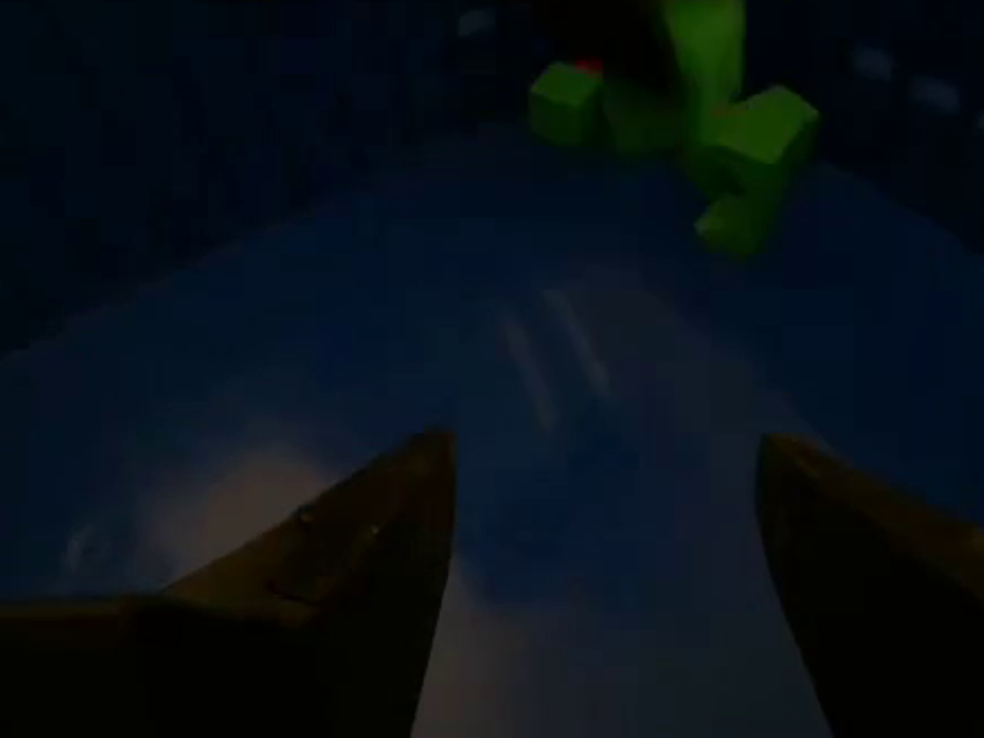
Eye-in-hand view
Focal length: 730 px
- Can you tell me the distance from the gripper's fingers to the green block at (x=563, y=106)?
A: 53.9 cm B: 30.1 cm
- B: 30.1 cm
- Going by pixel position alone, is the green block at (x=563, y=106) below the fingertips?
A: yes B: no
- B: no
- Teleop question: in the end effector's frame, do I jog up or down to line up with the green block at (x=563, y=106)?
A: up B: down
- A: up
